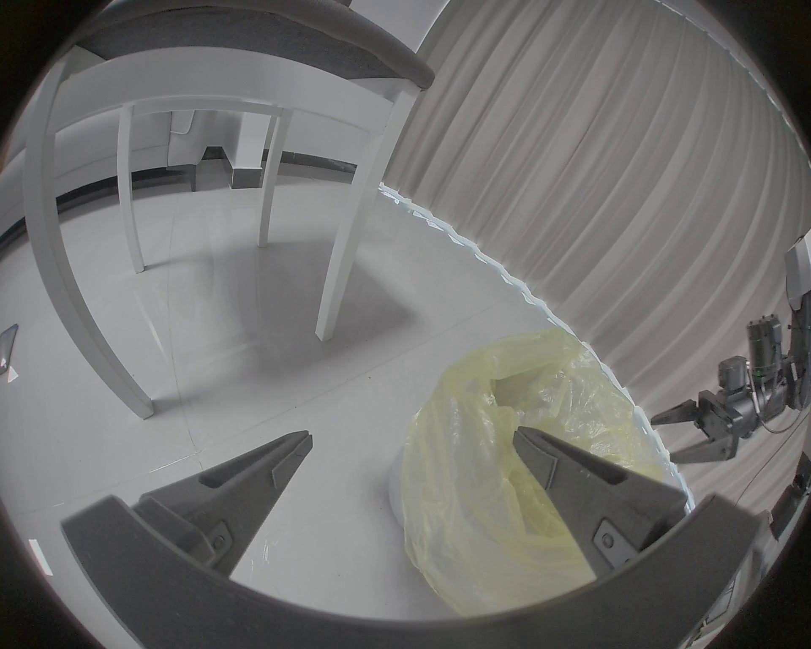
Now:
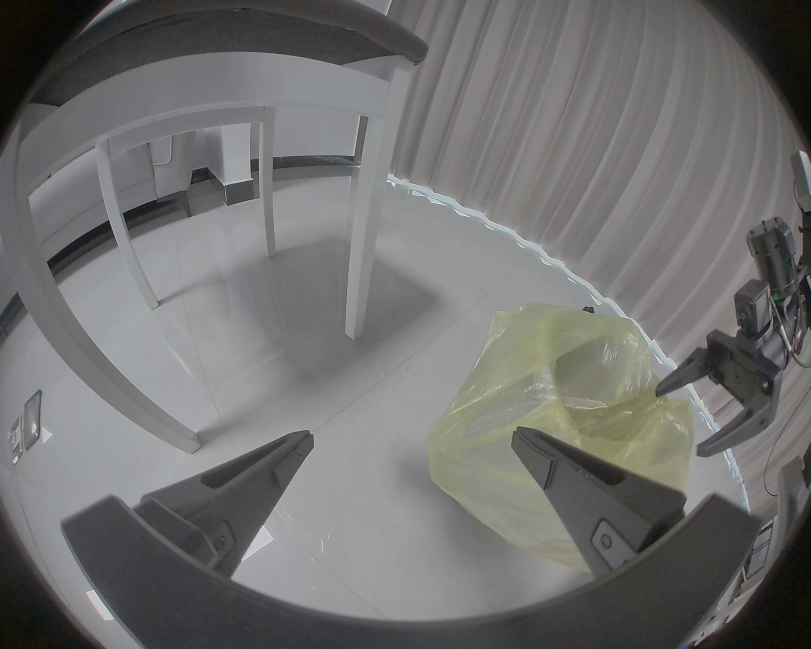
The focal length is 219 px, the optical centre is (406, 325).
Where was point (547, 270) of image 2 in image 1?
[528, 308]
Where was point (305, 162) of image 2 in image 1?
[316, 163]
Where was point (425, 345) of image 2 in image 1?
[392, 359]
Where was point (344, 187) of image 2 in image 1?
[347, 195]
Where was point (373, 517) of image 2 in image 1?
[309, 517]
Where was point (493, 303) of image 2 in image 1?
[468, 330]
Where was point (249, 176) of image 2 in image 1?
[258, 165]
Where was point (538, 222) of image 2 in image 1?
[527, 260]
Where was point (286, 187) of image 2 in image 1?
[291, 183]
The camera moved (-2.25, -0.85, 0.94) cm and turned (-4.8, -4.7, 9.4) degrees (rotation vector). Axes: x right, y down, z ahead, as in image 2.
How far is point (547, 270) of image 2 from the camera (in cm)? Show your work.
Same point in image 1: (528, 308)
Lens distortion: too large to triangulate
Estimated depth ≈ 101.2 cm
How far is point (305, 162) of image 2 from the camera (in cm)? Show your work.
Same point in image 1: (316, 163)
Lens distortion: too large to triangulate
Estimated depth ≈ 142.0 cm
